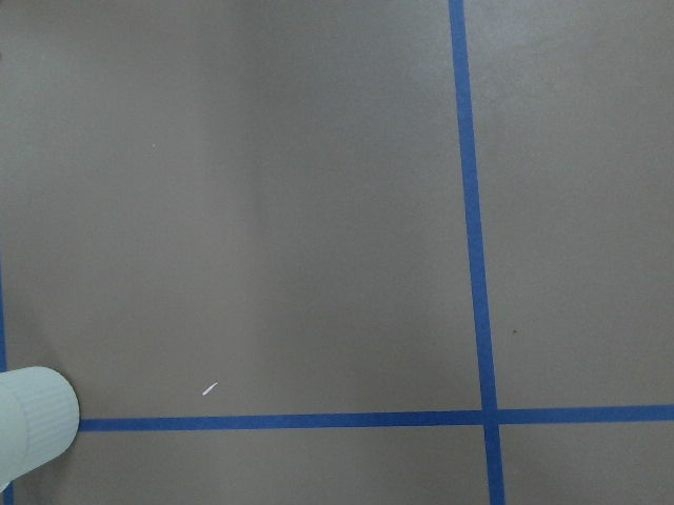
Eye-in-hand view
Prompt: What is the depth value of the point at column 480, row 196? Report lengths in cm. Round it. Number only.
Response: 34

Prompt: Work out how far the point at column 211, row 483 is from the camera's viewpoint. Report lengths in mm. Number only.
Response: 369

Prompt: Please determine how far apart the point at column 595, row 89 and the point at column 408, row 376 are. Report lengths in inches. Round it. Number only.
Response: 9

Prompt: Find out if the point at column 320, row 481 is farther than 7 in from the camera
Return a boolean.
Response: true

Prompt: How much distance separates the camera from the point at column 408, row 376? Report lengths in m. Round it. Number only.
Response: 0.34

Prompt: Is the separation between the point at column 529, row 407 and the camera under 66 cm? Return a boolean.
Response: true

